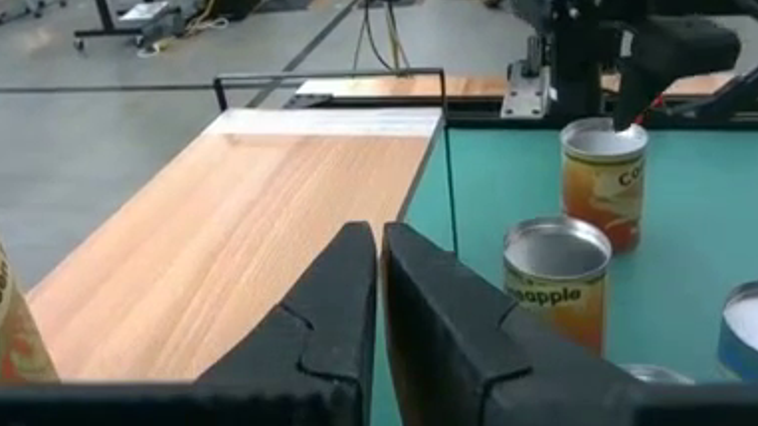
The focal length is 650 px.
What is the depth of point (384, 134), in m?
0.486
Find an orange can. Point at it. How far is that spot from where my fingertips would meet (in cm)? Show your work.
Where the fingertips would meet: at (378, 250), depth ≈ 11.0 cm
Orange can: at (601, 170), depth ≈ 51.0 cm
Forward = object depth − fingertip depth = 51.0 − 11.0 = 40.0 cm
Right of the fingertips ≈ 21.5 cm
Down from the fingertips ≈ 0.7 cm
Straight-line distance = √(forward² + right² + down²) = √(40.0² + 21.5² + 0.7²) = 45.4 cm
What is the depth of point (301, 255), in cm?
36.6
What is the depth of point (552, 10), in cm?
43.4
